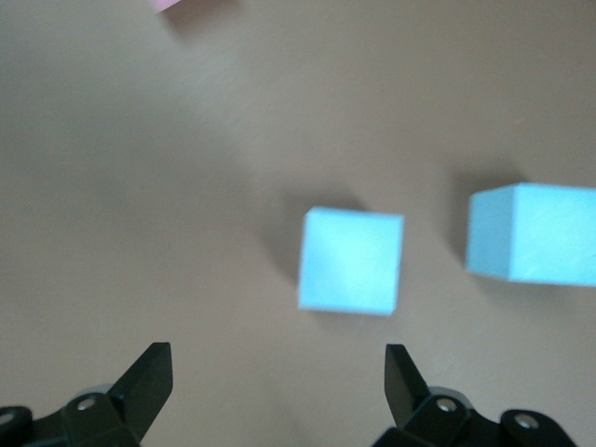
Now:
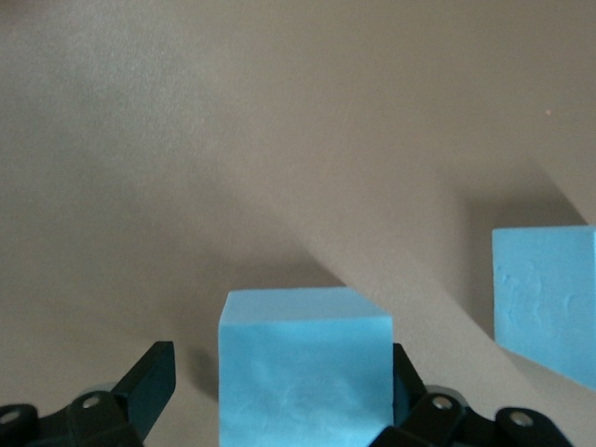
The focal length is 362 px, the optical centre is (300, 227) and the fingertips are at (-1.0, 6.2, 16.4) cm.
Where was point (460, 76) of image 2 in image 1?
[459, 93]
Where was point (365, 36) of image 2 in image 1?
[397, 64]
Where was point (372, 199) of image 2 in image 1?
[393, 165]
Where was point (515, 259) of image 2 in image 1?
[480, 211]
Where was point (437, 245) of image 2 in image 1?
[432, 200]
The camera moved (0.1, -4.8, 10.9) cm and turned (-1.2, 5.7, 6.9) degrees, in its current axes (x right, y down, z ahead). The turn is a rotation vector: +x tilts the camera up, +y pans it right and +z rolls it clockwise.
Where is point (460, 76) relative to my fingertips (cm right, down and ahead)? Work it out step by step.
Match in image 1: (459, 93)
Lens distortion: small
With the camera's turn undone = (459, 93) rotated by (1.2, -5.7, -6.9) degrees = (402, 74)
Shift in x = 402 - 460 = -58 px
Pixels from centre = 402 - 300 = 102 px
Depth = (focal length · move right - pixels from centre · move ahead) / shift = (362 · 0.1 - 102 · 10.9) / (-58) = (36.2 - 1111.8) / (-58) = -1075.6 / (-58) = 18.5 cm
Right of the camera = (x - centre x) · depth / focal length = (460 - 300) · 18.5 / 362 = 8.2 cm
Down from the camera = (y - centre y) · depth / focal length = (76 - 227) · 18.5 / 362 = -7.7 cm
From the fingertips = (right, down, depth) - fingertips = (8.2, -7.7, 18.5) - (-1.0, 6.2, 16.4) = (9.2, -13.9, 2.1) cm
Is that point where the fingertips would close? no
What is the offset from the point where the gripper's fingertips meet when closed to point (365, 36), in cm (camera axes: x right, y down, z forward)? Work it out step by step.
Match in image 1: (397, 64)
Lens distortion: small, but there's too little parallax to triangulate reliably
Estimated depth ≈ 18.0 cm
Right of the camera = (x - centre x) · depth / focal length = (365 - 300) · 18.0 / 362 = 3.2 cm
Down from the camera = (y - centre y) · depth / focal length = (36 - 227) · 18.0 / 362 = -9.5 cm
From the fingertips = (right, down, depth) - fingertips = (3.2, -9.5, 18.0) - (-1.0, 6.2, 16.4) = (4.2, -15.7, 1.6) cm
Is that point where the fingertips would close? no
